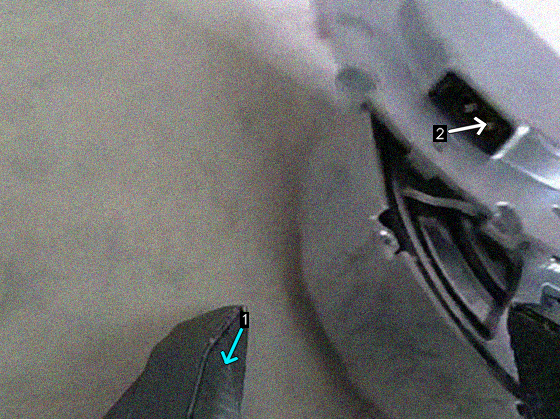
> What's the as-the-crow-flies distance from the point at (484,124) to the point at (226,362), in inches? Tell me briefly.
The point at (484,124) and the point at (226,362) are 2.1 inches apart.
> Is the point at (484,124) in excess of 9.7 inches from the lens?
No
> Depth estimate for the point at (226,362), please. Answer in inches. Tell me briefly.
The camera is separated from the point at (226,362) by 3.5 inches.
